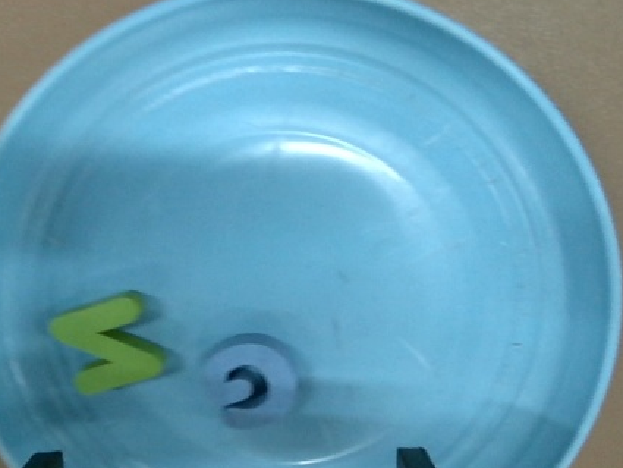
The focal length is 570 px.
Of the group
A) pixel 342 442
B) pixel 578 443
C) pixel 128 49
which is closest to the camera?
pixel 128 49

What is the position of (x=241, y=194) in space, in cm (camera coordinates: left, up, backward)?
(2.2, 1.3, -18.0)

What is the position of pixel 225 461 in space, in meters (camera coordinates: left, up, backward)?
(0.031, -0.082, -0.199)

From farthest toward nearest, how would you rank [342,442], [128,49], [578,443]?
[342,442] → [578,443] → [128,49]

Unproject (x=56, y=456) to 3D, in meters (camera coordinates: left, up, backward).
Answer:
(0.065, -0.057, -0.138)

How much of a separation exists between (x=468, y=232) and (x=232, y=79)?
0.287ft

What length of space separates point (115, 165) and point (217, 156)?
3.2cm

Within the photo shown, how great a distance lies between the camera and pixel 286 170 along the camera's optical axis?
0.179 metres

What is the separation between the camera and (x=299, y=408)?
19.6 centimetres

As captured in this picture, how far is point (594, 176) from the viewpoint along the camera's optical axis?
0.524 feet

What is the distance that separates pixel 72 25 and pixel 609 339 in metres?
0.186

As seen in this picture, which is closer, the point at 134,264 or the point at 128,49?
the point at 128,49

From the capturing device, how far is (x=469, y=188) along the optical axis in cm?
18.0

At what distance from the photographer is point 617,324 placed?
0.168 metres

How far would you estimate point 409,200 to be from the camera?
18.2 cm

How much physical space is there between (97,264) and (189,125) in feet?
0.181

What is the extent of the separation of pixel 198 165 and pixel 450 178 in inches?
3.09

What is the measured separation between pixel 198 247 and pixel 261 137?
0.041m

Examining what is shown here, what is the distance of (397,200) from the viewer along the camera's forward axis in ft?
0.598

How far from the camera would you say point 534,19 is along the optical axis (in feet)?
0.581

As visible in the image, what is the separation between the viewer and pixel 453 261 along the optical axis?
18.6cm

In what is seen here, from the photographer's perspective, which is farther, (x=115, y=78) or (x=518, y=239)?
(x=518, y=239)

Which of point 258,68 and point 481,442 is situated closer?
point 258,68
